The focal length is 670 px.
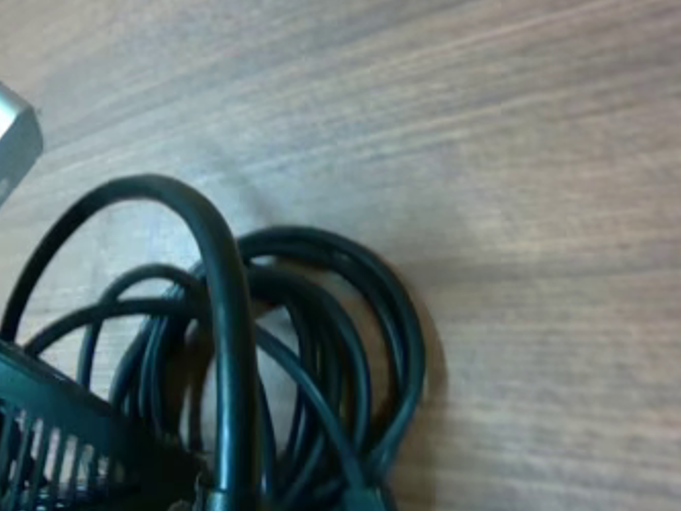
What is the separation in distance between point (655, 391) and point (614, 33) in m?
0.107

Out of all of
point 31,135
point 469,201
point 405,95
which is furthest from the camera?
point 405,95

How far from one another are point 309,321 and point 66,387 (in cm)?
8.5

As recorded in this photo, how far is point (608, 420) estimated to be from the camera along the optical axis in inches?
7.24

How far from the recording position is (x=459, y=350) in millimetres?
208

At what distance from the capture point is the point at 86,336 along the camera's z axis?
10.80 inches

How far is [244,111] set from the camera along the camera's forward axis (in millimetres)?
285

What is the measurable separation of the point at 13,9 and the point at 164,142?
0.212 meters

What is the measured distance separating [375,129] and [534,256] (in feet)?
0.250

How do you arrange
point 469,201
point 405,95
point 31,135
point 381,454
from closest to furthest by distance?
point 31,135 < point 381,454 < point 469,201 < point 405,95

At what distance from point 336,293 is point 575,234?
0.077 metres

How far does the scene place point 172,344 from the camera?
25.4 cm

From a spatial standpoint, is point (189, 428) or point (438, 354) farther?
point (189, 428)

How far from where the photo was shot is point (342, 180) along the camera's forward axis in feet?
0.815

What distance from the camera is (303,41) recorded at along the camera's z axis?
0.280 m

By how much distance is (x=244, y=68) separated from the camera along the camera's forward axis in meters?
0.293

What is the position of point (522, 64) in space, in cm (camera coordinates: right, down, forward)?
(5.7, -6.1, 22.8)

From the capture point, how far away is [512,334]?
0.202m

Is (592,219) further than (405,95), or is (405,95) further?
(405,95)

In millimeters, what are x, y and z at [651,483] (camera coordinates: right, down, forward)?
(76, 57, 175)

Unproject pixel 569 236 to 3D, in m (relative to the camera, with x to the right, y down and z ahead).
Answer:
(0.064, -0.005, 0.204)

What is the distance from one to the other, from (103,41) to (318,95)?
0.159 metres

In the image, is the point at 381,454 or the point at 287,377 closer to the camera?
the point at 381,454
